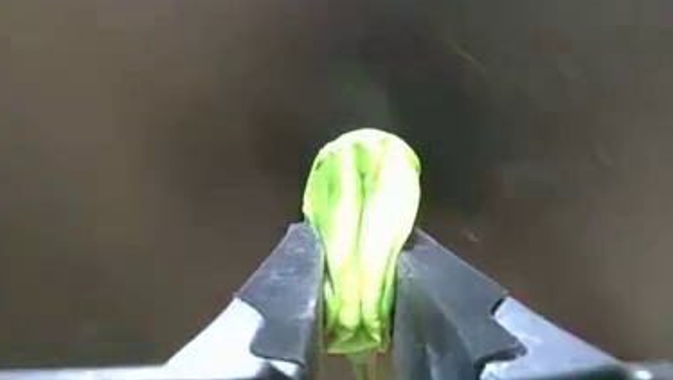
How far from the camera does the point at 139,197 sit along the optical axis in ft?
0.458

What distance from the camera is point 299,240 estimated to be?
9.6 cm

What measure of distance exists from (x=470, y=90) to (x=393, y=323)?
0.058 m

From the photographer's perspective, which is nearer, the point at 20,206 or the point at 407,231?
the point at 407,231

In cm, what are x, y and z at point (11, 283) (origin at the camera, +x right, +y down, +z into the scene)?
(-8.3, 2.4, 14.7)

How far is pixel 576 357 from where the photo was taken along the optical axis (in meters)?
0.063

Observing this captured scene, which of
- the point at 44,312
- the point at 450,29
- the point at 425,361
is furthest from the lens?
the point at 44,312

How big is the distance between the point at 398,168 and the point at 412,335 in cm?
3.2

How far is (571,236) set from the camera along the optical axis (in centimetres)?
13.8

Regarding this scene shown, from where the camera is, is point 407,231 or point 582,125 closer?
point 407,231

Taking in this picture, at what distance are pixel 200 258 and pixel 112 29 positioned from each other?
0.190 ft

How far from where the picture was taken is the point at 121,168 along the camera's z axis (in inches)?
5.42

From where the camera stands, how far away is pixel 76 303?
0.486 ft

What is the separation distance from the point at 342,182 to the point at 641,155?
73mm

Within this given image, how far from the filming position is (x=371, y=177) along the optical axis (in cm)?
10.4

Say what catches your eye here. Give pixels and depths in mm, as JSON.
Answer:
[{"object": "small green pod", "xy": [364, 215], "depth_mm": 100}]

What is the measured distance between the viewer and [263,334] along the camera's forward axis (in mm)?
66

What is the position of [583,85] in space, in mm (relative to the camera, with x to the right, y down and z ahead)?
(54, -23, 128)
